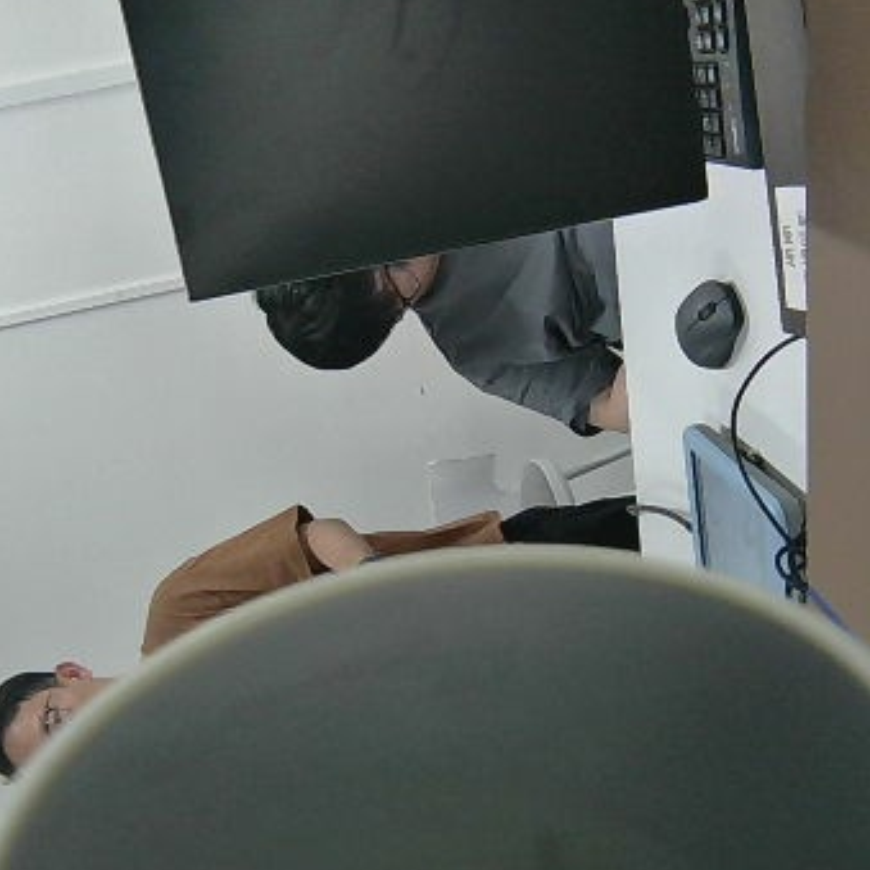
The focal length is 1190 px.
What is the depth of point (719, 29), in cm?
92.0
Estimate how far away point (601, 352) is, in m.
1.72
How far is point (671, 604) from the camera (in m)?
0.14
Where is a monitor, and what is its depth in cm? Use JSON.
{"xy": [399, 73], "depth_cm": 66.8}
